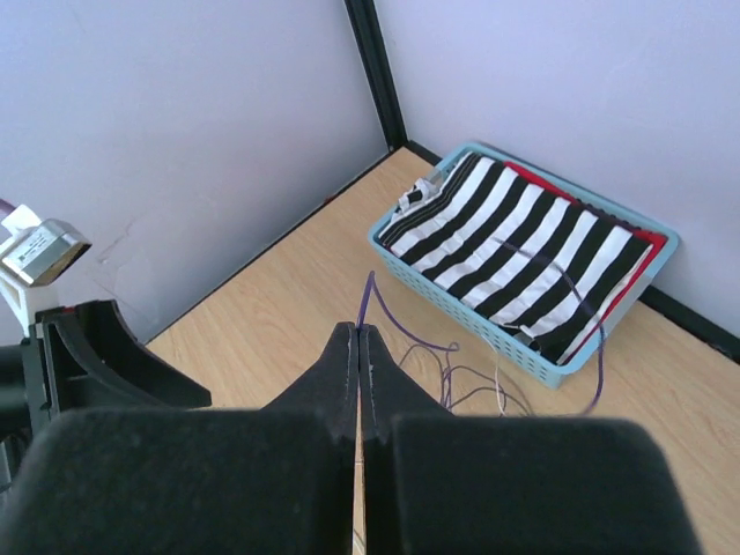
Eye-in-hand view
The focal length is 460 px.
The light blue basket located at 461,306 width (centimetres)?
Something like 29.5 centimetres.
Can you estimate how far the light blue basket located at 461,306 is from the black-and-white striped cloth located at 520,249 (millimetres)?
Approximately 113 millimetres.
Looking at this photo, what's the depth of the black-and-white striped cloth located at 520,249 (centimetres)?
I'd say 54.6 centimetres.
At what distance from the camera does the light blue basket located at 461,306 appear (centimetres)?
Somewhere near 50.4 centimetres.
